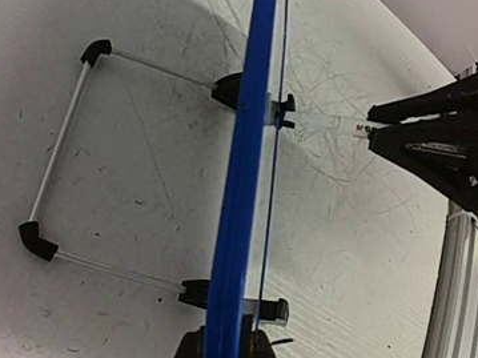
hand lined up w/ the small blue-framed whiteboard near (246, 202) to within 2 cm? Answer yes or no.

no

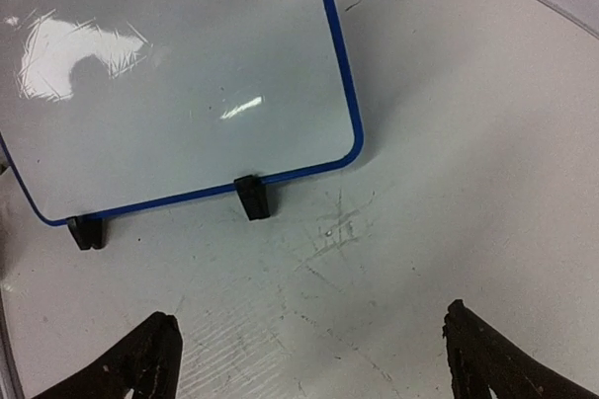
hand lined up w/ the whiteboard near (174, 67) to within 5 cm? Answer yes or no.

no

